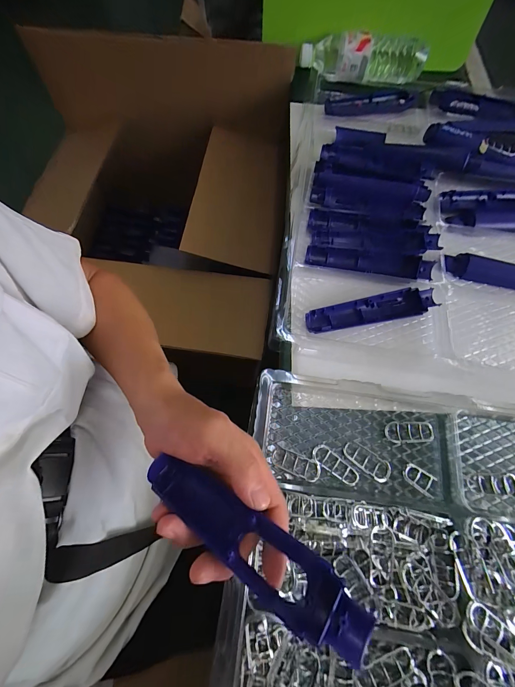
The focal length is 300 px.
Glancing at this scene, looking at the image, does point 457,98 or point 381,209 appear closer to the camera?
point 381,209

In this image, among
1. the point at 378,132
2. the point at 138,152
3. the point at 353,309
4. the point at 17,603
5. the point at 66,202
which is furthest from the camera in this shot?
the point at 66,202

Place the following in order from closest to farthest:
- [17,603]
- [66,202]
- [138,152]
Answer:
[17,603] < [138,152] < [66,202]

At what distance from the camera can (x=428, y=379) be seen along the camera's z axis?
0.37 meters

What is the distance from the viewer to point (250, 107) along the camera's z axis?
74.9cm

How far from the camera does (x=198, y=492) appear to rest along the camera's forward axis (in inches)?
9.08

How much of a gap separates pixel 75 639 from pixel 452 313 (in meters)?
0.55

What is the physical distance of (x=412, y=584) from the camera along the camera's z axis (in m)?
0.28

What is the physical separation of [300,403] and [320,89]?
60.8cm

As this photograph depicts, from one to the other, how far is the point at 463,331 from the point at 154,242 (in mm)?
784

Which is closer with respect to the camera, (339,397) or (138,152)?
(339,397)

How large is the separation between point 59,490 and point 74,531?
0.127 ft

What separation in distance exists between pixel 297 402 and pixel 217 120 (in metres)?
0.81

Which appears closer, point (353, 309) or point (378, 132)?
point (353, 309)

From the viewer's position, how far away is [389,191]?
43.4 centimetres

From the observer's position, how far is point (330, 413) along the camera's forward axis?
0.34 metres

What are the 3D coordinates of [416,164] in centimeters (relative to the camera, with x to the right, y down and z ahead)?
(24.2, -27.2, 45.4)

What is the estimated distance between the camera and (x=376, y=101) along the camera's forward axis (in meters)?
0.55

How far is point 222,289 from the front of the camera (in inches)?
22.23

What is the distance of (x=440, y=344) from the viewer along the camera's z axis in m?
0.38

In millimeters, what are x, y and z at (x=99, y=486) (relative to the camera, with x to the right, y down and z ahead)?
(-152, 138, 283)

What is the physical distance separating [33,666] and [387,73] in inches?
38.95

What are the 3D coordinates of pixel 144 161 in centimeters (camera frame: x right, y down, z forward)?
(-29.7, -47.5, 77.2)
